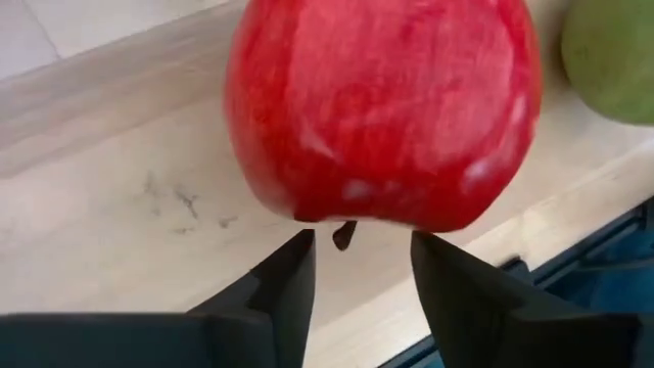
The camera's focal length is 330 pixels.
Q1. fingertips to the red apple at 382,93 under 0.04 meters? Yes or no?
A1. no

